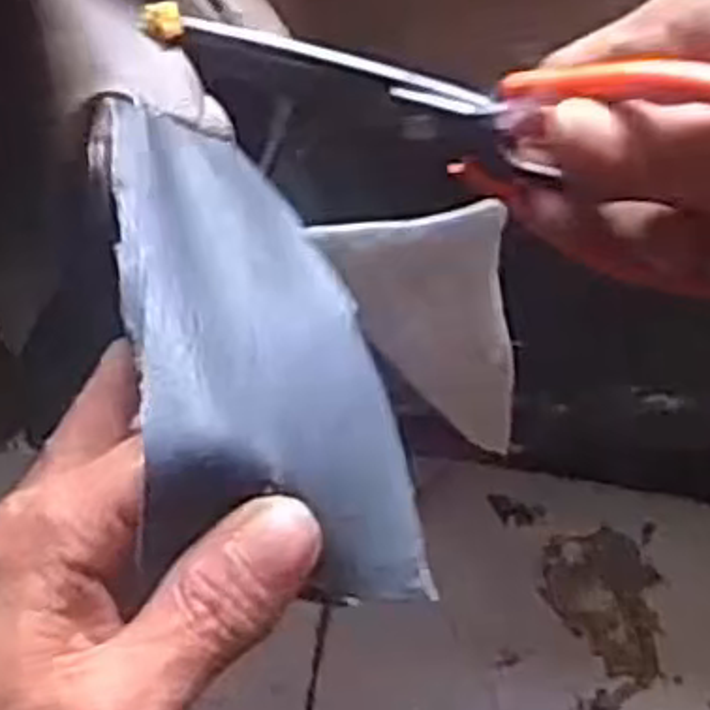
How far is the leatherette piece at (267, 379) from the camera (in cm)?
28.7
